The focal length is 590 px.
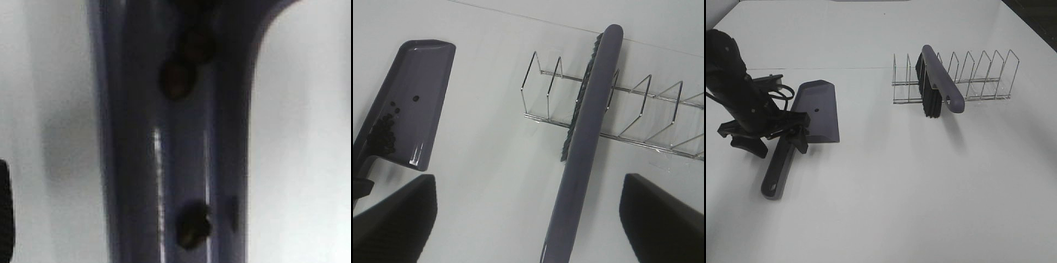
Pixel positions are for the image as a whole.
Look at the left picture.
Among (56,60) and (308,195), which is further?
(308,195)

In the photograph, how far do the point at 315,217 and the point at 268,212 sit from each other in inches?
0.60

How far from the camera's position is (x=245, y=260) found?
0.18 metres

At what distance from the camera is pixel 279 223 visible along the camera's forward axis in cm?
17.6

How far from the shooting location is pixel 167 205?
0.16m

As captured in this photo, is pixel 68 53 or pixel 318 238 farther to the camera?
pixel 318 238

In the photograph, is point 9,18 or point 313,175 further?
point 313,175

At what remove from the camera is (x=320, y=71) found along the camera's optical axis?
157 mm

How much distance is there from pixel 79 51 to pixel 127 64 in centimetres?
1.2

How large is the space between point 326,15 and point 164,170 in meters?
0.06

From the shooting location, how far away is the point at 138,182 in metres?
0.16

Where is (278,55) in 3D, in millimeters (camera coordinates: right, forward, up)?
(27, 152, 20)

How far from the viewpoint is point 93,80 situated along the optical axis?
14.6 centimetres

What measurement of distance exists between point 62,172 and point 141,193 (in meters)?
0.02

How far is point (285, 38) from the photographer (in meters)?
0.15

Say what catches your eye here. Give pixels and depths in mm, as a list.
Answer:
- dustpan (180,24): 143 mm

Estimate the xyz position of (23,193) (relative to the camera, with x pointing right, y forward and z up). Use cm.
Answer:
(-3.9, 15.6, -1.5)

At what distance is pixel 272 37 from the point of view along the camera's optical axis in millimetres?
150
